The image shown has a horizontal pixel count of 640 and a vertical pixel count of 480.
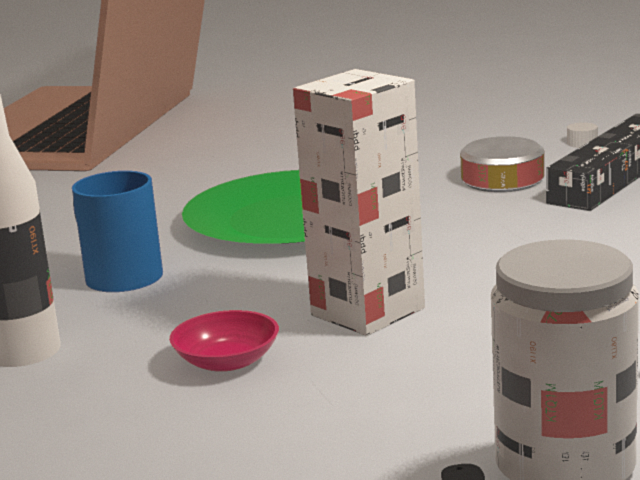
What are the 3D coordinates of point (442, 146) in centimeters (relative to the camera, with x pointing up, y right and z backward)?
(10.5, 13.7, -150.3)

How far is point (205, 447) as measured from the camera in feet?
2.98

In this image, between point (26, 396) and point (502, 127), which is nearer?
point (26, 396)

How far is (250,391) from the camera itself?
3.216 ft

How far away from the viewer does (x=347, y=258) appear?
41.01 inches

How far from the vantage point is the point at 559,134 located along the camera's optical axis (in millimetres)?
1513

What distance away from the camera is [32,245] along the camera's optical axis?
3.365ft

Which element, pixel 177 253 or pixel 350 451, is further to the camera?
pixel 177 253

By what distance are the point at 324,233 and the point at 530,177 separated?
0.36 meters

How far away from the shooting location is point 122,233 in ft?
3.79

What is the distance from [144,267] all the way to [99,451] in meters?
0.29

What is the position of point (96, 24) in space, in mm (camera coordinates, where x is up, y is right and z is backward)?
(368, -381, -2289)

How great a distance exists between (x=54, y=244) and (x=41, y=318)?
0.26m

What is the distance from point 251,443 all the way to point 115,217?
1.033 feet

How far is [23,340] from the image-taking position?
1.04 metres

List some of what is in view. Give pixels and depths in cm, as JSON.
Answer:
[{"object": "laptop", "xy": [122, 91], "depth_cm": 154.1}, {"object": "box", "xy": [360, 198], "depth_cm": 101.4}]

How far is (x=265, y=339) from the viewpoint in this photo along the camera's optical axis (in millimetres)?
1035

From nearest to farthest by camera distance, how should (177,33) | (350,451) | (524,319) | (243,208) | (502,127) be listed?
(524,319)
(350,451)
(243,208)
(502,127)
(177,33)
